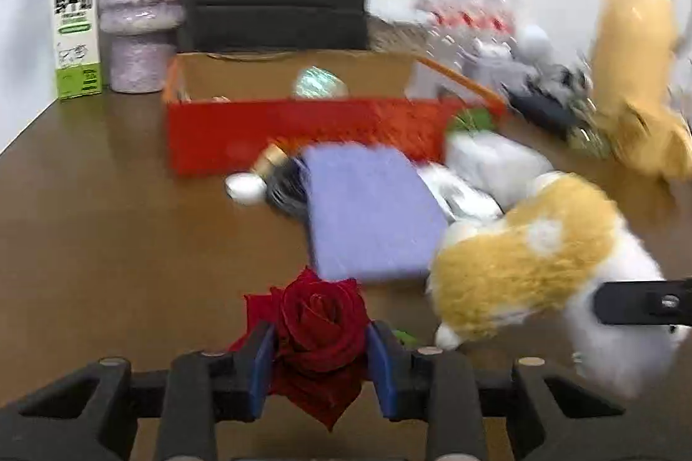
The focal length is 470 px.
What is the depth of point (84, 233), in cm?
32.1
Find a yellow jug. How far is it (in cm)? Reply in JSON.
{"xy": [639, 43], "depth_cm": 53.7}
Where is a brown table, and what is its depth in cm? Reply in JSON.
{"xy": [46, 249], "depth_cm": 29.9}
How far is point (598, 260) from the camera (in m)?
0.180
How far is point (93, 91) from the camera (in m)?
0.645
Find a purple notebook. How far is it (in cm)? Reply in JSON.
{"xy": [368, 212], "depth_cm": 32.9}
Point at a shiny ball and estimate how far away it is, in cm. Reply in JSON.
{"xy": [319, 84], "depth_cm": 50.7}
